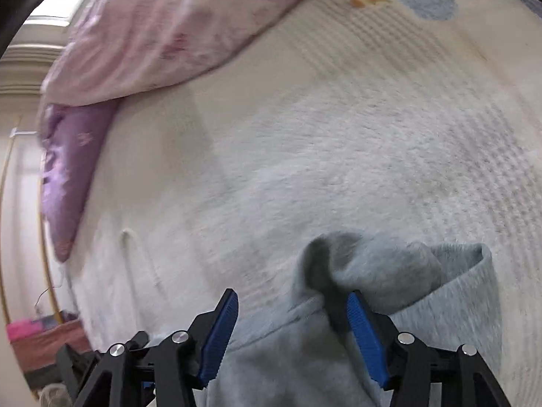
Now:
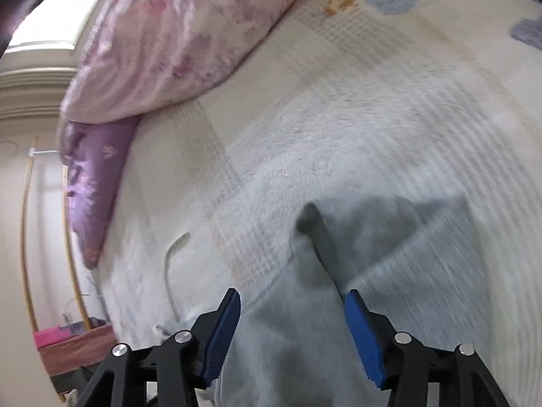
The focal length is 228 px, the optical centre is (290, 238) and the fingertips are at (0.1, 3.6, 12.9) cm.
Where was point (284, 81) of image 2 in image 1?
[295, 73]
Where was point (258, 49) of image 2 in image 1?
[267, 33]
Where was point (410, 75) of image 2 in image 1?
[447, 89]
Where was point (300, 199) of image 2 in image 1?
[305, 219]
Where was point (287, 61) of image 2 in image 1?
[301, 51]
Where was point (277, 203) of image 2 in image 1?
[276, 220]
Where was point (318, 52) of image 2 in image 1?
[341, 45]
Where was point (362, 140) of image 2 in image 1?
[387, 156]
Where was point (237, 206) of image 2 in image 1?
[224, 217]
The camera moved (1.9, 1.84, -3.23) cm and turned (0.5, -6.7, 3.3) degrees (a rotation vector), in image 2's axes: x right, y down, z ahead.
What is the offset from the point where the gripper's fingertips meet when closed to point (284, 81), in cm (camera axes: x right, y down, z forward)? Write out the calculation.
Same point in image 1: (295, 73)
Lens distortion: noticeable, but triangulation still works here
With the camera's turn undone = (295, 73) rotated by (-0.5, 6.7, -3.3) degrees = (312, 74)
Shift in x = 312 − 284 = 28 px
Pixels from centre = 312 − 290 = 22 px
Depth = (focal length × move right − pixels from centre × move ahead) ÷ shift = (228 × 1.9 − 22 × (-3.23)) ÷ 28 = (433.2 − (-71.06)) ÷ 28 = 504.26 ÷ 28 = 18.0 cm
Right of the camera ≈ -0.6 cm
Down from the camera ≈ -15.1 cm
From the fingertips = (right, down, depth) − fingertips = (-0.6, -15.1, 18.0) − (0.1, 3.6, 12.9) = (-0.7, -18.7, 5.1) cm
Between the fingers? no
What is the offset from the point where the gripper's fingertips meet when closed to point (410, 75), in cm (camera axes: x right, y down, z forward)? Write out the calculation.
Same point in image 1: (447, 89)
Lens distortion: too large to triangulate
Depth by eye ≈ 11.9 cm
Right of the camera ≈ 8.9 cm
Down from the camera ≈ -12.1 cm
From the fingertips = (right, down, depth) − fingertips = (8.9, -12.1, 11.9) − (0.1, 3.6, 12.9) = (8.8, -15.7, -1.0) cm
Between the fingers? no
